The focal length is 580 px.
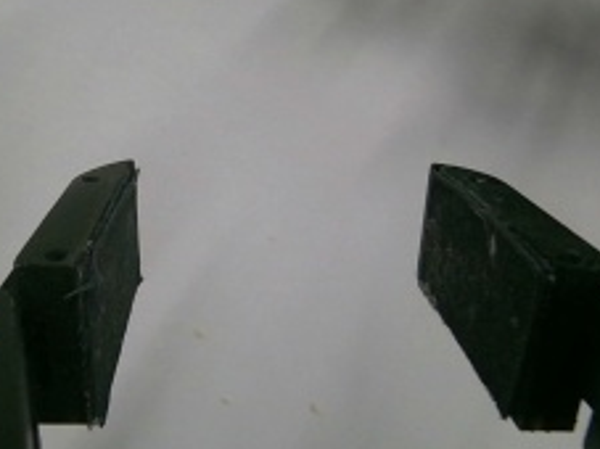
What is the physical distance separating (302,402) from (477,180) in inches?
4.18

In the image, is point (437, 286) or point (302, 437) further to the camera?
point (302, 437)

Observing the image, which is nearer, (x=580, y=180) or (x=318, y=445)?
(x=318, y=445)

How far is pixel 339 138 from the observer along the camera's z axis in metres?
0.230

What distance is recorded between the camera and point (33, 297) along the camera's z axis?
6.9cm

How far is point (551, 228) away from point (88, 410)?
67mm

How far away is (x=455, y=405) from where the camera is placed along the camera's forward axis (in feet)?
0.659

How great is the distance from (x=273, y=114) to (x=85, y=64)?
0.073 metres

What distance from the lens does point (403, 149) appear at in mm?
242

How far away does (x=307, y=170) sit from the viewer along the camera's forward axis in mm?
218

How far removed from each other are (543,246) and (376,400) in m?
0.124

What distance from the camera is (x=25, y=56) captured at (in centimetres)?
18.9

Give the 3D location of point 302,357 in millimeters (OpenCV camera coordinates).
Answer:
(0, 42, 185)

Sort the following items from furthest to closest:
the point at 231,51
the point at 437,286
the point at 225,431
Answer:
1. the point at 231,51
2. the point at 225,431
3. the point at 437,286

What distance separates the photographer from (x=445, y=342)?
21.0 centimetres

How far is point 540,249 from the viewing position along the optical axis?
0.077 metres

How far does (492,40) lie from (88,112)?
20.6 cm

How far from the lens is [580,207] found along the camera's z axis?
26.8cm

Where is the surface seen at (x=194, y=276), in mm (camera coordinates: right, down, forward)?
(-34, 16, 182)

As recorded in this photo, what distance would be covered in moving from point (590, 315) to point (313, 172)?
0.487ft

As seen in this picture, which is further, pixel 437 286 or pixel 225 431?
pixel 225 431

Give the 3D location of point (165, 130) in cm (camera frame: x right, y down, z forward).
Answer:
(-4.8, -3.4, 20.0)

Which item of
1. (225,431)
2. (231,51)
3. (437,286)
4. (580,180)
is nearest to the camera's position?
(437,286)
